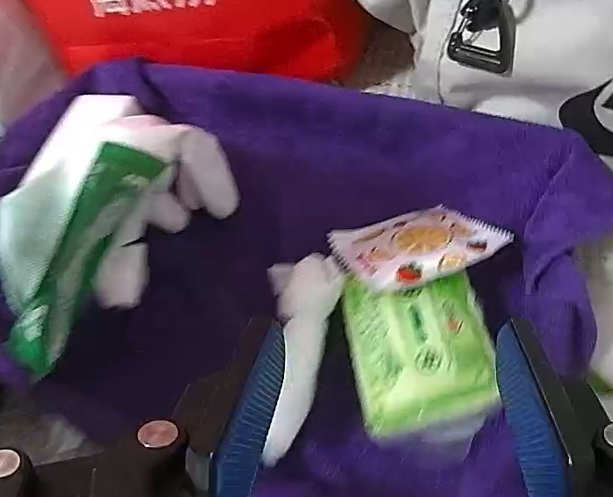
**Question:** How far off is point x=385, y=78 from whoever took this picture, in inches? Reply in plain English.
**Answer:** The distance between the lens and point x=385, y=78 is 14in.

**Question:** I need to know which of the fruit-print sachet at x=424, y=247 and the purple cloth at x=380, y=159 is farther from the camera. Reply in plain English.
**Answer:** Given the fruit-print sachet at x=424, y=247 and the purple cloth at x=380, y=159, the farther one from the lens is the purple cloth.

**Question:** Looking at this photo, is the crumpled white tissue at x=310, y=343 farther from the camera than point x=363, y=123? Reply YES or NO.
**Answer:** NO

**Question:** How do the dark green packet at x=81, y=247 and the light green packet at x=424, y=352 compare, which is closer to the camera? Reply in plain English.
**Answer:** Checking the dark green packet at x=81, y=247 against the light green packet at x=424, y=352, the one with less depth is the light green packet.

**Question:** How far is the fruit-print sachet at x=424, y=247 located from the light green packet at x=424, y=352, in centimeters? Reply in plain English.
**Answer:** The actual distance between the fruit-print sachet at x=424, y=247 and the light green packet at x=424, y=352 is close to 5cm.

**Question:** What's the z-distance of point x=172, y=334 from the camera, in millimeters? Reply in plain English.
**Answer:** From the viewpoint of this photo, point x=172, y=334 is 261mm away.

